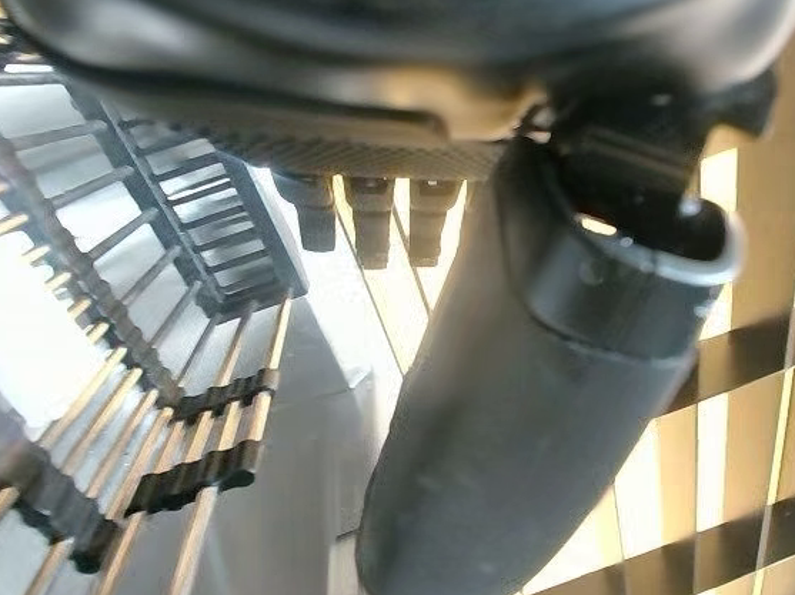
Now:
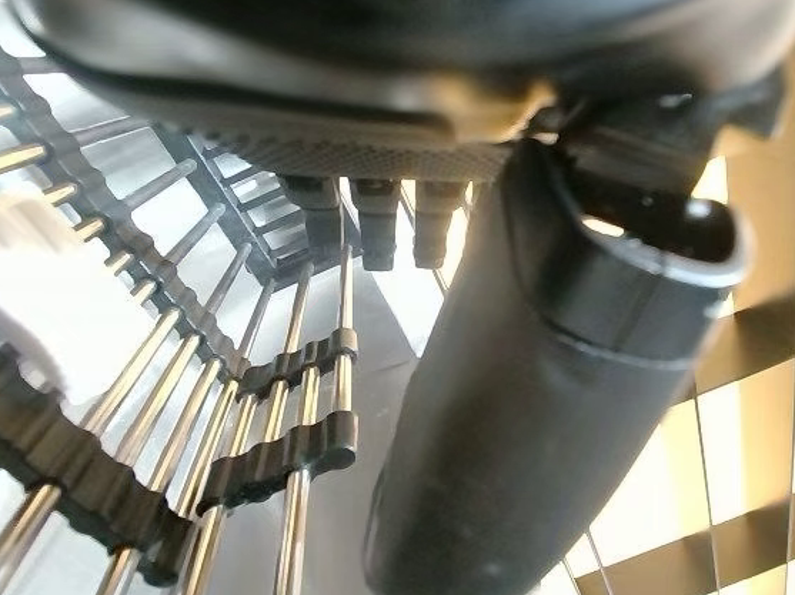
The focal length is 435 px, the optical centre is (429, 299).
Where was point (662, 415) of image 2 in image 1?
on the gripper
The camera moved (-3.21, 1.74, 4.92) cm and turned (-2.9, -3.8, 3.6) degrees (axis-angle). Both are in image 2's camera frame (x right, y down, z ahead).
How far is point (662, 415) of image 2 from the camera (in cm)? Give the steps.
In image 1: it moves with the camera, so can't triangulate
Estimated depth ~ 5.8 cm
